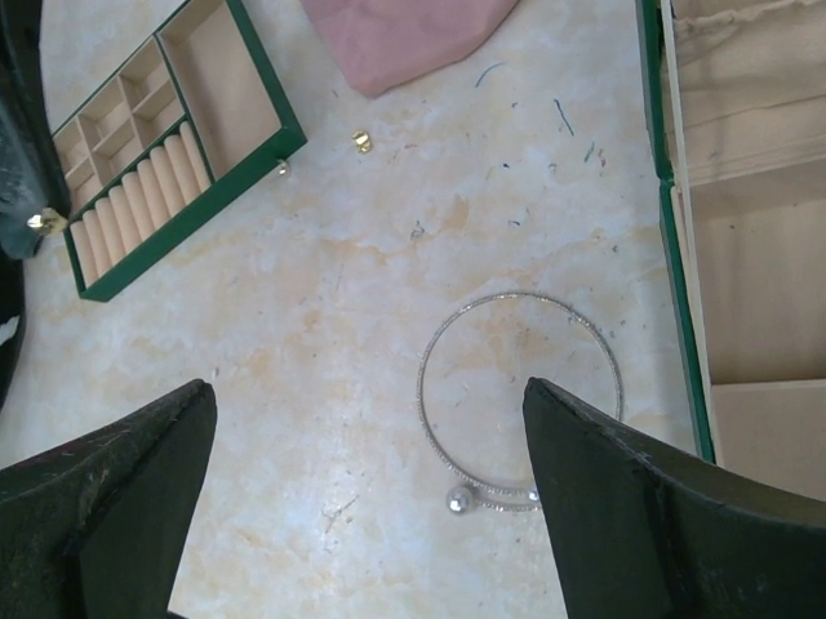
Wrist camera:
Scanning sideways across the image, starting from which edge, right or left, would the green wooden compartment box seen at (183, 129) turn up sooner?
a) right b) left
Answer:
b
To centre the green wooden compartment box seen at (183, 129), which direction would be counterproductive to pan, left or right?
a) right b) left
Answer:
a
